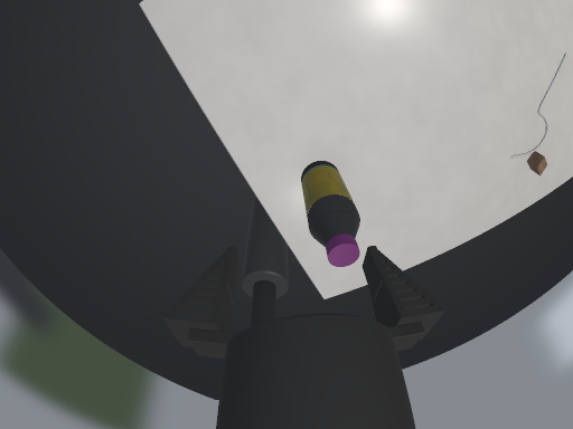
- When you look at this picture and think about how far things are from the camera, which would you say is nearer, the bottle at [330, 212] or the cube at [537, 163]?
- The bottle.
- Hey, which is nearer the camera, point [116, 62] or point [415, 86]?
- Point [415, 86].
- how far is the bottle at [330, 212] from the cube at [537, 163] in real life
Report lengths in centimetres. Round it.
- 46 cm.
